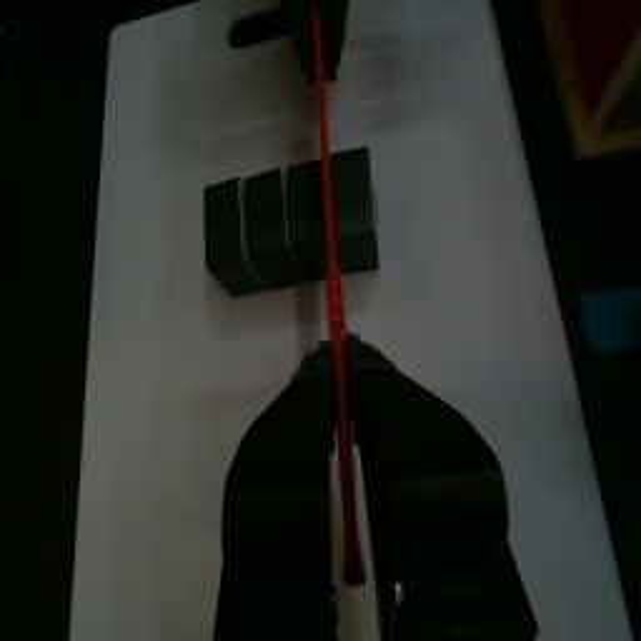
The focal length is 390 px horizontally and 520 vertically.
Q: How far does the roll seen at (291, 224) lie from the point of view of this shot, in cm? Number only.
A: 21.0
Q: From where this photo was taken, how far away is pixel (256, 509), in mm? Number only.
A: 72
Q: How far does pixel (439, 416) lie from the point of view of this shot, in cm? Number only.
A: 8.3
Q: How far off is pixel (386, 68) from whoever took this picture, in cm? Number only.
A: 28.1
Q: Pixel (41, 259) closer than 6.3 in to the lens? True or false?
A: false
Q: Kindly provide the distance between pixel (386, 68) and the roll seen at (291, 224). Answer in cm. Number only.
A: 13.6
